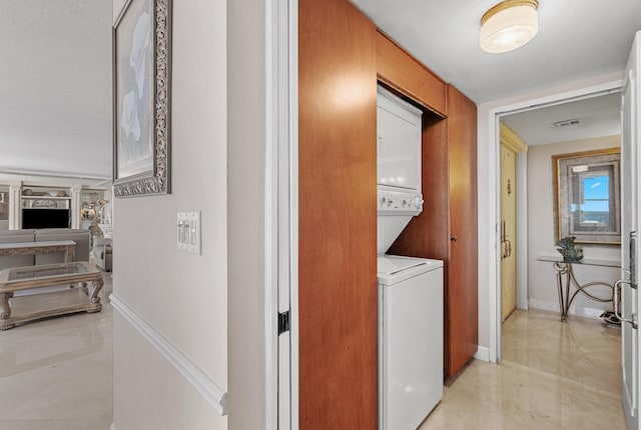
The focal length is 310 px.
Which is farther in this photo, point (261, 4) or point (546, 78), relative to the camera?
point (546, 78)

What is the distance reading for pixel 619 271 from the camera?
133 inches

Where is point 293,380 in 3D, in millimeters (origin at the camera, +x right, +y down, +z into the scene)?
(-72, 448, 845)

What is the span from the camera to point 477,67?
6.40 feet

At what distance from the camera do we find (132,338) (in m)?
1.43

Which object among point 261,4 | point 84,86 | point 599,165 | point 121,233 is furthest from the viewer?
point 599,165

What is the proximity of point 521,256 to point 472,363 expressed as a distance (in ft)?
6.79

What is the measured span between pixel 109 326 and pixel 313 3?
12.3 ft

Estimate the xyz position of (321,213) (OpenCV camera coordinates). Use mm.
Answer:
(2, -5, 1086)

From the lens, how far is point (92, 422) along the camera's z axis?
1.87 metres

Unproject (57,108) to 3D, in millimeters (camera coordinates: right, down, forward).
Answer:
(-2778, -1127, 3307)

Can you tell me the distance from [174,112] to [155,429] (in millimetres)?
1208

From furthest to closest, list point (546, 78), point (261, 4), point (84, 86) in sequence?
point (84, 86) → point (546, 78) → point (261, 4)

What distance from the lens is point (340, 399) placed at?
3.87ft

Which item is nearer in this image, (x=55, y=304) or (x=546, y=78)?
(x=546, y=78)

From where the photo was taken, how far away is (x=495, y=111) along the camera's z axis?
2520 mm

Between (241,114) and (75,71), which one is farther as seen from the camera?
(75,71)

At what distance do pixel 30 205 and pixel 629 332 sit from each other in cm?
1198

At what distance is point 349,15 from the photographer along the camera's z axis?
49.6 inches

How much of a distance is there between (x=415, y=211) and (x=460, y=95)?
3.30ft

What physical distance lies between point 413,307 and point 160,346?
3.83ft

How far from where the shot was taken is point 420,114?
204 cm

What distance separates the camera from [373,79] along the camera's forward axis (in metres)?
1.40
